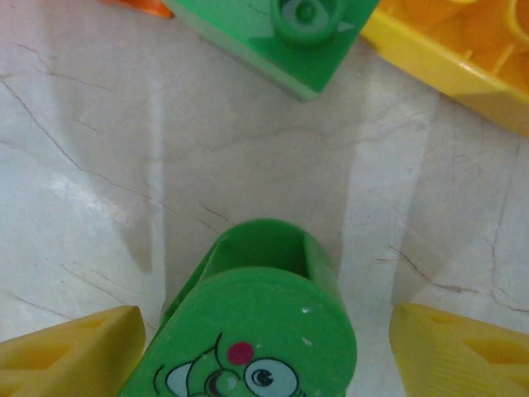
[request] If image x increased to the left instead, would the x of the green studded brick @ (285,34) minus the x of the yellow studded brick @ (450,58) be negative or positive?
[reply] positive
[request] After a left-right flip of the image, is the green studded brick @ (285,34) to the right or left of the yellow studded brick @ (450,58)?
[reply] right
